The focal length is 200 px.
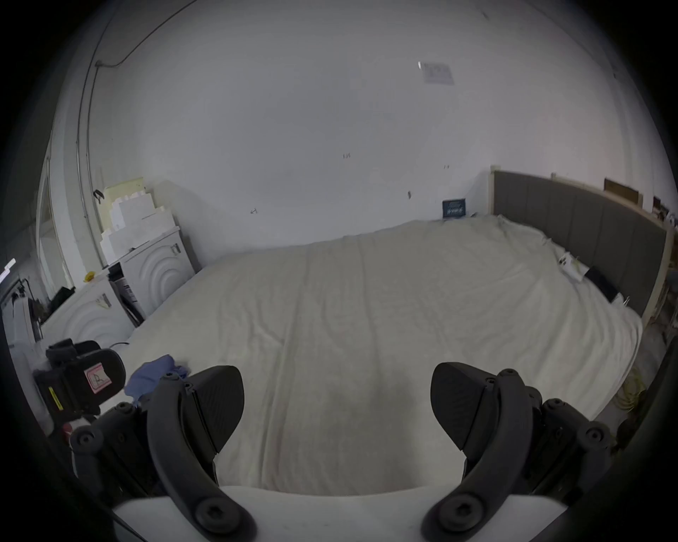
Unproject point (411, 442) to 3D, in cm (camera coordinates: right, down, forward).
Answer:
(11.6, 27.3, 23.0)

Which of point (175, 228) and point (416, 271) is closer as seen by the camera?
point (416, 271)

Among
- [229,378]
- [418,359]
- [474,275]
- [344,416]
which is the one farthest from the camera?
[474,275]

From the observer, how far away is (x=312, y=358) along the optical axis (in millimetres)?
429

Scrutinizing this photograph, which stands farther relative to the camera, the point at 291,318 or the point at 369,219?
the point at 369,219

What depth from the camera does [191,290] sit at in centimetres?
86.6

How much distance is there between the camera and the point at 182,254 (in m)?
1.153

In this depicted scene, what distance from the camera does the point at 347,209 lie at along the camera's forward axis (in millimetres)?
1184

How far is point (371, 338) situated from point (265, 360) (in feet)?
0.862

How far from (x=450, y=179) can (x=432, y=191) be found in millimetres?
154

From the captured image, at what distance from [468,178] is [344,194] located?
2.714 feet

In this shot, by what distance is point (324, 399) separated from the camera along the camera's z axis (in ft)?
1.092

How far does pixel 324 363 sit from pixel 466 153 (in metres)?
1.395

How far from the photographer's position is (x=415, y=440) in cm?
23.1

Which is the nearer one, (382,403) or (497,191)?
(382,403)

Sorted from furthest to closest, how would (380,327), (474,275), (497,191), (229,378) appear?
(497,191), (474,275), (380,327), (229,378)

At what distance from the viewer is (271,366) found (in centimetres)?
42.0

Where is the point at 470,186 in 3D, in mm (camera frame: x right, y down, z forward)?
(867, -560, 1069)

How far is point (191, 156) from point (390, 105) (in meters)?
1.335

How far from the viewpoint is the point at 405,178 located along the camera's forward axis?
1.084m

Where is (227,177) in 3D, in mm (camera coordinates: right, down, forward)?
(-724, -613, 1087)

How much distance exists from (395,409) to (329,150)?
1.200 meters

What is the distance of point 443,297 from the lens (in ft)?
1.689
